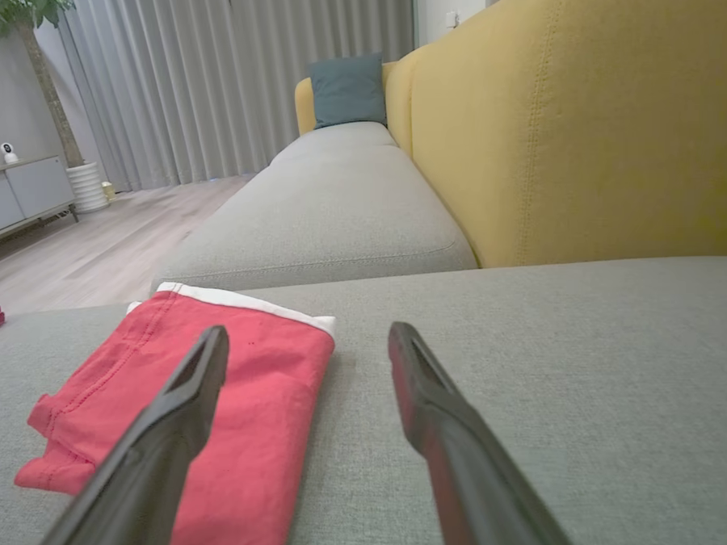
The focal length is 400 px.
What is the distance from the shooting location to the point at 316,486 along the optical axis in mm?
199

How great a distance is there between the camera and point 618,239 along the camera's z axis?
0.546 metres

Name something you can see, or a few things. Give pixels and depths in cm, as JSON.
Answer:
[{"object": "garment", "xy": [259, 397], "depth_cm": 21.8}]

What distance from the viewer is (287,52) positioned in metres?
3.410

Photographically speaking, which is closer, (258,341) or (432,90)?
(258,341)

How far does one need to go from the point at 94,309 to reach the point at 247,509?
1.348 ft

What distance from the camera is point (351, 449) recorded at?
220 mm

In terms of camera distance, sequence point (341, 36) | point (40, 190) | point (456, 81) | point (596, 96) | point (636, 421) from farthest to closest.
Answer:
1. point (341, 36)
2. point (40, 190)
3. point (456, 81)
4. point (596, 96)
5. point (636, 421)

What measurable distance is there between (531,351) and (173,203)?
316.2cm

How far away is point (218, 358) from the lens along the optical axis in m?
0.095

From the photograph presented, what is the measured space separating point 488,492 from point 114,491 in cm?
6.0

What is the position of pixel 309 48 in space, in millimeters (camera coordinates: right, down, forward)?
(-457, -1861, 3413)

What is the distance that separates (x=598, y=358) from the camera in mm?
282

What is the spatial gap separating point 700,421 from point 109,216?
11.055 feet

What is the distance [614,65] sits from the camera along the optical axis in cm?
47.4

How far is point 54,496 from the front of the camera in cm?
19.7

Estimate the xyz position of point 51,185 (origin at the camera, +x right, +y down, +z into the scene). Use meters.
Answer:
(-2.187, -0.630, 2.535)

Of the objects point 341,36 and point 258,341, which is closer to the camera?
point 258,341
